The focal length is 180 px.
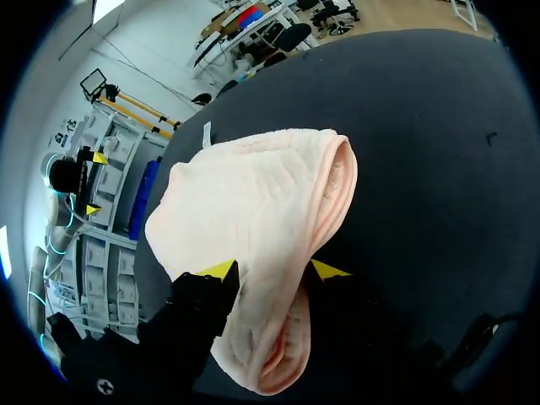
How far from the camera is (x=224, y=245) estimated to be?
0.488 ft

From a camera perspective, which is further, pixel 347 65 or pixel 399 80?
pixel 347 65

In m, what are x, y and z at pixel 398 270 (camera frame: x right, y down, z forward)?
(0.077, 0.043, 0.084)

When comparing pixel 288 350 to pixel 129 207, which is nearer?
pixel 288 350

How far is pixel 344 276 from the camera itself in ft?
0.263

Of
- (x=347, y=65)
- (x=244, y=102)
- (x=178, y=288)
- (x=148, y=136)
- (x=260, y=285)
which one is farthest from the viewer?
(x=148, y=136)

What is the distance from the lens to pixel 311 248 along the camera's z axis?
0.101 meters

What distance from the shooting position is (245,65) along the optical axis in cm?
200.3

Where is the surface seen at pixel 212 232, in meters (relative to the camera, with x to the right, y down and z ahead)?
(-0.061, 0.031, 0.166)

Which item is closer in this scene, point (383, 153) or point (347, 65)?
point (383, 153)

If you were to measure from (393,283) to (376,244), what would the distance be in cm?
2.9

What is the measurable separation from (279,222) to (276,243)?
1.4 cm

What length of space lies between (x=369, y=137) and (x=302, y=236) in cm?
9.5

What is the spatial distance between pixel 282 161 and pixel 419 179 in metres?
0.104

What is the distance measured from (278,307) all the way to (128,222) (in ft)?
7.600

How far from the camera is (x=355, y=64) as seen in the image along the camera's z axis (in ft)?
0.482

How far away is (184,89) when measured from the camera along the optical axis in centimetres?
185.6

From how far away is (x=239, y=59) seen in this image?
2074 mm

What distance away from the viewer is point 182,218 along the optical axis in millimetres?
223

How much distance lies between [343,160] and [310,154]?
0.078ft

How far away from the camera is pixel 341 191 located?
4.20 inches

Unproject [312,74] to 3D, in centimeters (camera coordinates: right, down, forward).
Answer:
(5.1, -16.7, 18.8)

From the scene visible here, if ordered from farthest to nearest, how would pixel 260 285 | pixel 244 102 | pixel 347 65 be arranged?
1. pixel 244 102
2. pixel 347 65
3. pixel 260 285
